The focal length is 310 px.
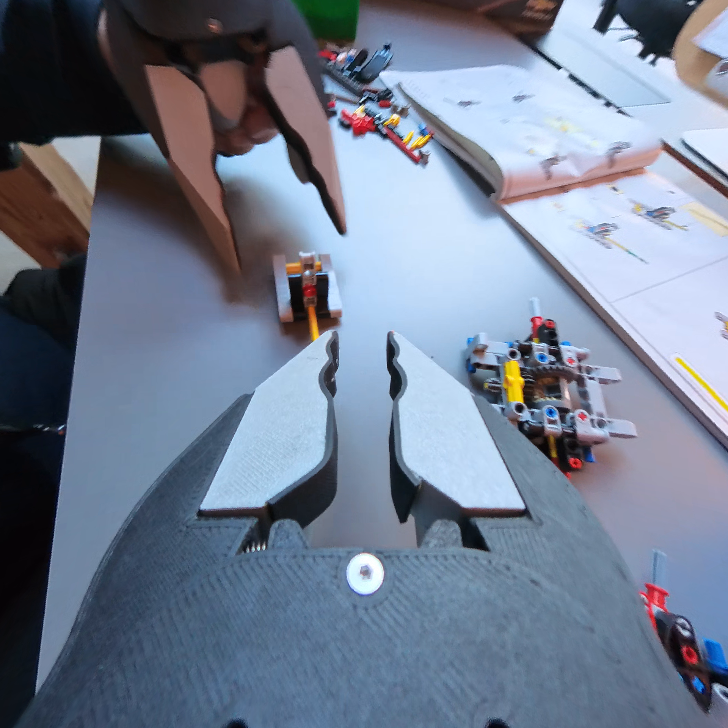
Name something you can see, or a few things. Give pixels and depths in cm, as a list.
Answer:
- yellow axle [313,323]: 18.5 cm

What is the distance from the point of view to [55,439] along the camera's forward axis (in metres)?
0.217

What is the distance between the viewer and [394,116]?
0.330 meters

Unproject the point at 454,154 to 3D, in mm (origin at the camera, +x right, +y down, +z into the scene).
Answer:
(93, -216, 315)

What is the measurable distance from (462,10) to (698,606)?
0.836 m

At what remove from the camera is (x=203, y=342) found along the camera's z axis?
191mm

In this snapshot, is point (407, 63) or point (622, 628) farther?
point (407, 63)

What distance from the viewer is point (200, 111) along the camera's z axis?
0.165 meters

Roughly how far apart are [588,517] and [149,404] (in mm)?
197

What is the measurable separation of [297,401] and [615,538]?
0.579 ft

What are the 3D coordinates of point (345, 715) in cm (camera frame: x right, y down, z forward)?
(-0.2, 4.2, 3.7)

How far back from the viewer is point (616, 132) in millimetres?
306

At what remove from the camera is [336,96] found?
1.154 feet

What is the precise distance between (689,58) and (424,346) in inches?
16.30

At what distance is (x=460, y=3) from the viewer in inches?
21.03

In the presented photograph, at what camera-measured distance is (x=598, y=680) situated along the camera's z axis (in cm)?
4.0

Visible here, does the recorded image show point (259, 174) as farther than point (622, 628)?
Yes
